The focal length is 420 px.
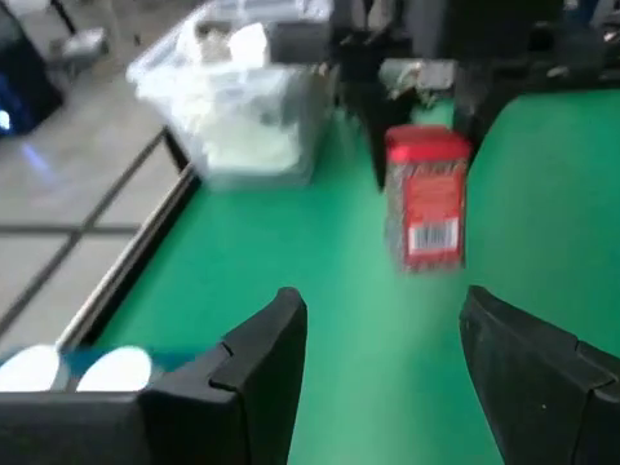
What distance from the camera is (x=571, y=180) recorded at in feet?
1.452

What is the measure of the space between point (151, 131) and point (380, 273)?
8.843ft

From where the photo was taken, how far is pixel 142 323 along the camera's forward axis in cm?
43.9

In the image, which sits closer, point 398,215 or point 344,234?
point 398,215

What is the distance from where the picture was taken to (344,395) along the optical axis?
332mm

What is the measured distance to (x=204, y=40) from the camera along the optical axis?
47.8 cm

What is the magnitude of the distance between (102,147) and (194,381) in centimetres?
304.4

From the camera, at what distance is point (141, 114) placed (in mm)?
3028

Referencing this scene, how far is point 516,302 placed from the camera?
0.354 m

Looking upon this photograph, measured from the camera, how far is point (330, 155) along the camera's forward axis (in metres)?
0.585

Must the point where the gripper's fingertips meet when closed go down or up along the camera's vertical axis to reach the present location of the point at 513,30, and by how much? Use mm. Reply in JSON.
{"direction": "up", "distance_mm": 103}

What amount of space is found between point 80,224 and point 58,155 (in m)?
0.928

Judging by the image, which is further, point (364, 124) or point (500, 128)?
point (500, 128)

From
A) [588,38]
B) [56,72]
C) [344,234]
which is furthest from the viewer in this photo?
[56,72]

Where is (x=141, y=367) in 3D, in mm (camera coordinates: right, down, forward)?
(-102, 83, 263)

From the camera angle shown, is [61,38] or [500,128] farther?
[61,38]

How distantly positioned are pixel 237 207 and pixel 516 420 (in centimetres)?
49.5

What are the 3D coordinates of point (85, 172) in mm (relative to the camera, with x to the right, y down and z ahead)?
(-1312, -354, 2570)

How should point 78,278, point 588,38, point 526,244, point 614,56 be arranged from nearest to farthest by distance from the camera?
point 588,38 → point 526,244 → point 614,56 → point 78,278

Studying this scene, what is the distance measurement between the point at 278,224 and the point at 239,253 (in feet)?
0.192

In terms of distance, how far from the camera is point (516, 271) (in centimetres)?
37.5

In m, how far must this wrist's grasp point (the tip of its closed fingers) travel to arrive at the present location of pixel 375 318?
0.279

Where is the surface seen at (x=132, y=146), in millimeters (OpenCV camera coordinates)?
(-1092, -532, 2687)

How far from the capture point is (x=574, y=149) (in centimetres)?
47.6

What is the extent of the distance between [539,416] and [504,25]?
0.155 metres

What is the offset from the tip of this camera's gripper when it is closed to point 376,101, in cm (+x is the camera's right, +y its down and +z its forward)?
(1.8, -9.2, 12.0)

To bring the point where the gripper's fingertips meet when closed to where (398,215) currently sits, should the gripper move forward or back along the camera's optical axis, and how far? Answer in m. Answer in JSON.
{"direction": "forward", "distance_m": 0.143}
